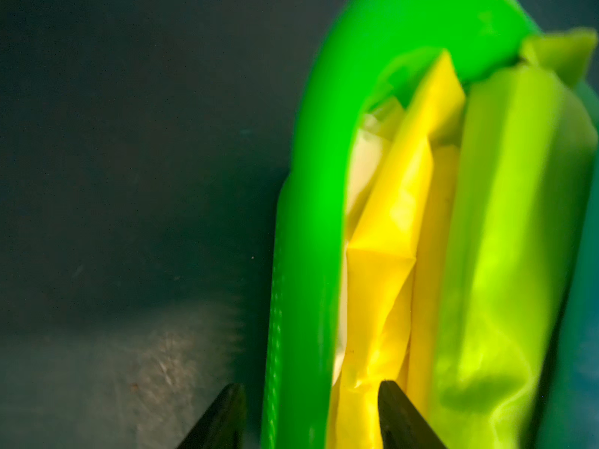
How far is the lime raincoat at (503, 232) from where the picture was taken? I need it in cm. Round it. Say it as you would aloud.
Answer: Nine centimetres
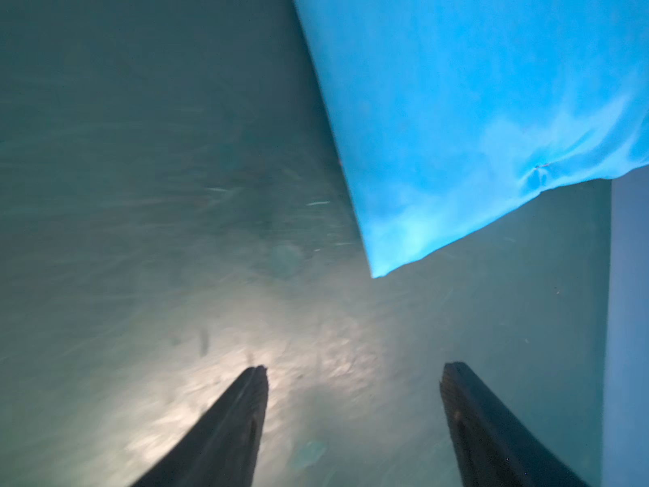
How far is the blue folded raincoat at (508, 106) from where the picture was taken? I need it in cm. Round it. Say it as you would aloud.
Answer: Twelve centimetres
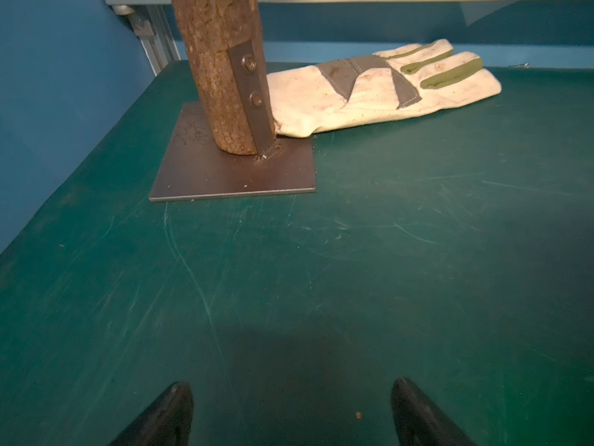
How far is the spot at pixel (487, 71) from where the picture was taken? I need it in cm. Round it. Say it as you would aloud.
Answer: Twenty-seven centimetres
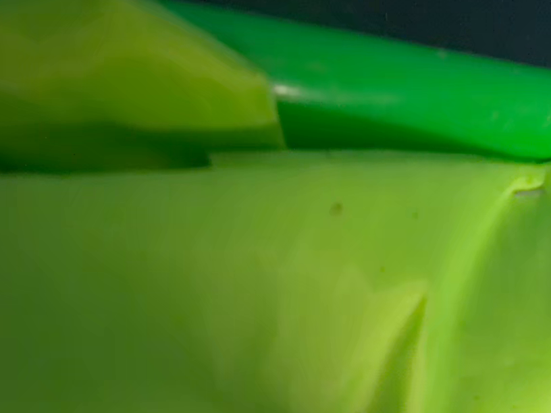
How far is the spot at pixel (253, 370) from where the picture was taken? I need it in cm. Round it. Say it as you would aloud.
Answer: Eight centimetres
